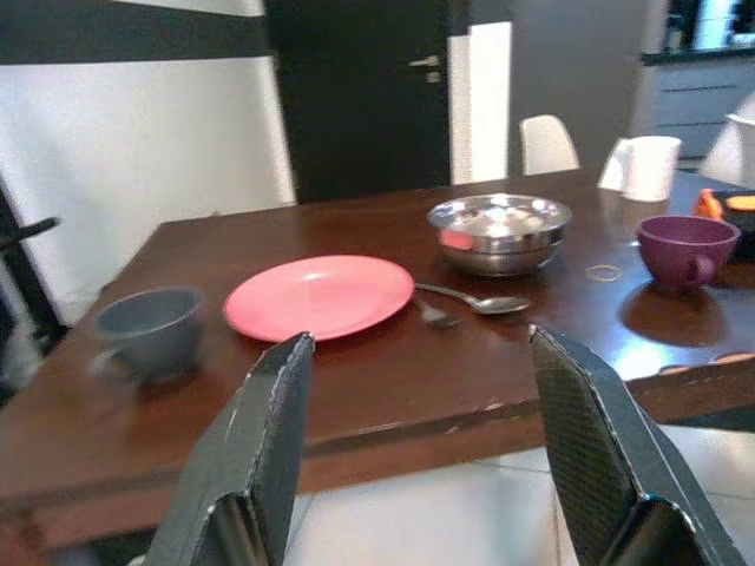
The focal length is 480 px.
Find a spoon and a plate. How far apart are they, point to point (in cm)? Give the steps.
Spoon: at (472, 301), depth: about 52.5 cm
Plate: at (321, 296), depth: about 57.2 cm
Gap across the image: about 17.0 cm
Depth gap = 57.2 - 52.5 = 4.7 cm
Distance = sqrt(gap across the image^2 + depth gap^2) = sqrt(17.0^2 + 4.7^2) = 17.6 cm
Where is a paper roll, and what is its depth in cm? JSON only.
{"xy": [650, 166], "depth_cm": 79.2}
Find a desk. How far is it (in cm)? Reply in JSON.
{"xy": [389, 389], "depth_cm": 41.6}
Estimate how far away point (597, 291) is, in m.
0.53
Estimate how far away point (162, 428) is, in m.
0.39
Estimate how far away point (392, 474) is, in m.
0.40
